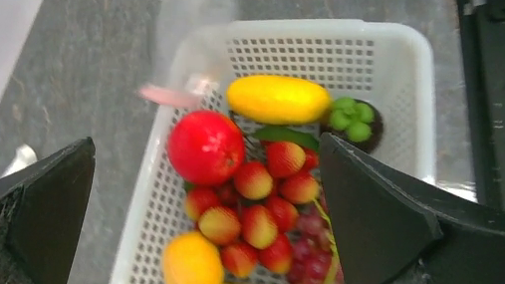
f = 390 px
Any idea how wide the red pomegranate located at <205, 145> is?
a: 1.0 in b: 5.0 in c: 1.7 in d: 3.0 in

d: 3.0 in

